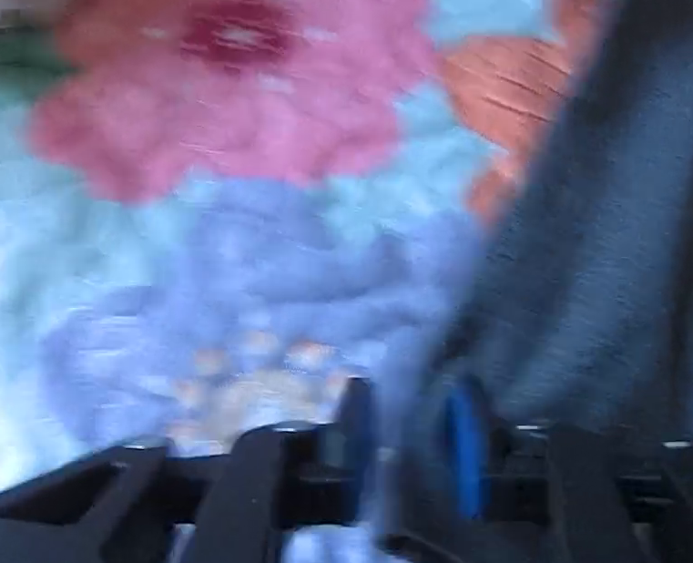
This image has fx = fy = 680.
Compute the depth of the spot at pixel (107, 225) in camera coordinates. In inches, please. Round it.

Depth: 8 in.

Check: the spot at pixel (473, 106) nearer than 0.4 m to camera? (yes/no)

Yes.

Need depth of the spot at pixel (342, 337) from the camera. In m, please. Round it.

I'd say 0.19 m.

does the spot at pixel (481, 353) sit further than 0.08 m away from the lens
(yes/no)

Yes.

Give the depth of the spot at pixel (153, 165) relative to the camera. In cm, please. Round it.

I'd say 22 cm.

